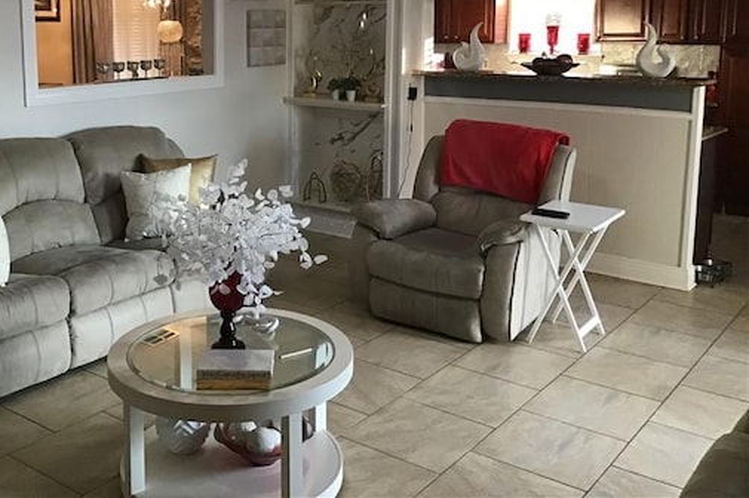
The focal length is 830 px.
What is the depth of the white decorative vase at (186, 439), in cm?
295.9
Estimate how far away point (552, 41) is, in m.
6.648
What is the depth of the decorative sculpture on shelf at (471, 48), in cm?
575.4
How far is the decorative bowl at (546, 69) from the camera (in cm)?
531.6
